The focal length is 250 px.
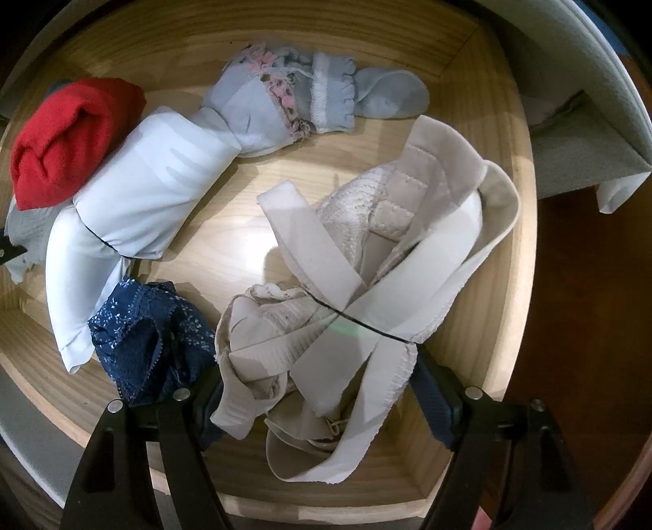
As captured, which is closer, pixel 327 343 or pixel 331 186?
pixel 327 343

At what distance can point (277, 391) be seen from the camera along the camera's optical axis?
0.09 meters

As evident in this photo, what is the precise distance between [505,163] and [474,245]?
6.3 cm

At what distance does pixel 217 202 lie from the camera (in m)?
0.13

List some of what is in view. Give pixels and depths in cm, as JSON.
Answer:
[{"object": "bra", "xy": [367, 285], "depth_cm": 8.5}]

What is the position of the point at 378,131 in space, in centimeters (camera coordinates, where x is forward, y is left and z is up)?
(13.9, -3.5, 9.4)

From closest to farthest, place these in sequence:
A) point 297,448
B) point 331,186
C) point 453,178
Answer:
1. point 453,178
2. point 297,448
3. point 331,186

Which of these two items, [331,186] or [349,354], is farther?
[331,186]

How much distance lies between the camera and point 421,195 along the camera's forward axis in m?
0.08

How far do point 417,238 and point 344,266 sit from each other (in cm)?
2.6

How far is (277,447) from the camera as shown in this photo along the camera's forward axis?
3.72 inches

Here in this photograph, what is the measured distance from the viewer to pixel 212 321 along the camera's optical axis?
13.2 centimetres

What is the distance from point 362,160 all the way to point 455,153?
0.267ft

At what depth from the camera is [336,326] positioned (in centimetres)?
8.1

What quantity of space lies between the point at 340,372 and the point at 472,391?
0.05 m

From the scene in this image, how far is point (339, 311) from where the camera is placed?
0.269 ft

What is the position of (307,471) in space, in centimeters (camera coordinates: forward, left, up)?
(8.0, 0.7, -7.9)

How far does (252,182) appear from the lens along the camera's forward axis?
133 millimetres
